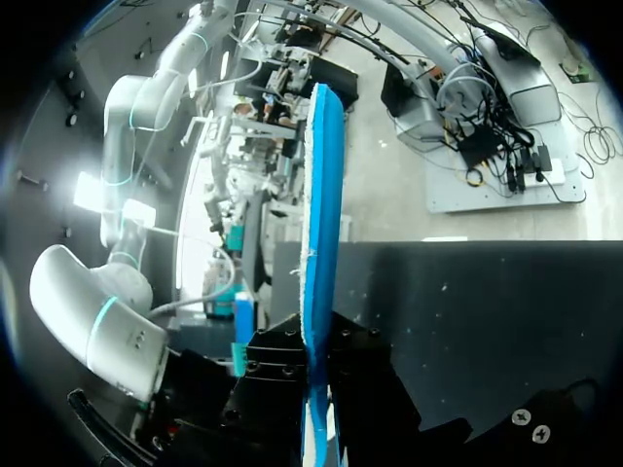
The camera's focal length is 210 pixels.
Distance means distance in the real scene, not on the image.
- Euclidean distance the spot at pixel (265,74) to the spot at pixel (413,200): 181 cm
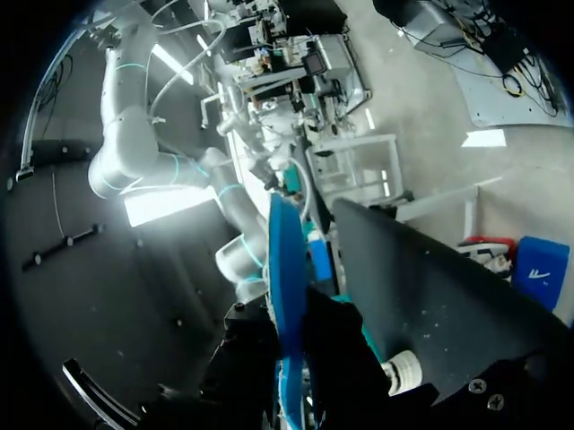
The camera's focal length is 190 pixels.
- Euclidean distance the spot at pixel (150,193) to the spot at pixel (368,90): 232 cm
